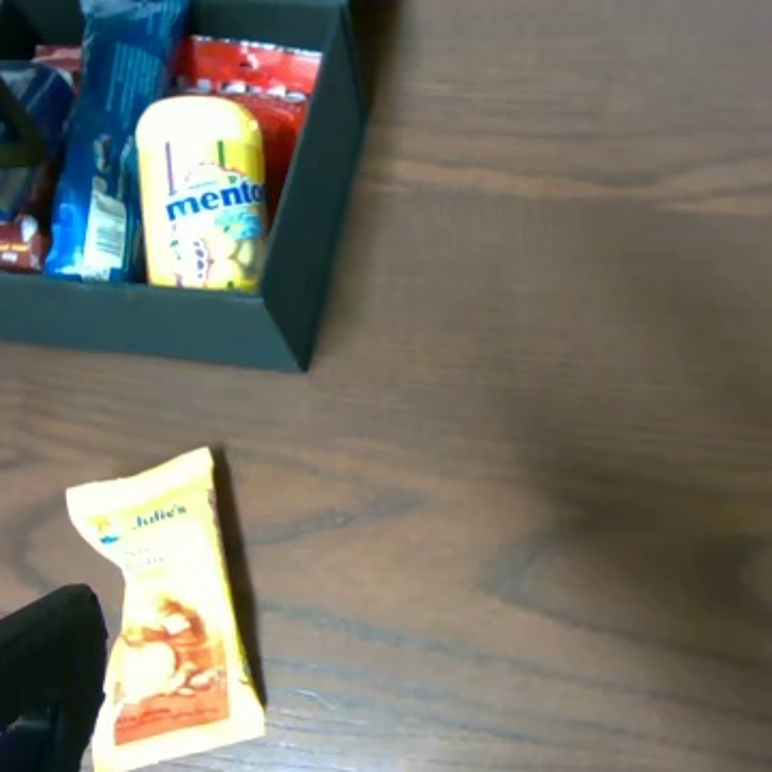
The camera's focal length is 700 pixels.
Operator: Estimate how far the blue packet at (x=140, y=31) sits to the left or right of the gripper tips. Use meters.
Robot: 0.148 meters left.
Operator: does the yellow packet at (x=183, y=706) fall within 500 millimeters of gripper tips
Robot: yes
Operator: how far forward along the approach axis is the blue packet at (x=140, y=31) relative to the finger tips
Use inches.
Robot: 12.4 inches ahead.
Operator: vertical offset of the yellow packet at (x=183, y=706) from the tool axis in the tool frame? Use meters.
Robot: Shift 0.164 meters down.
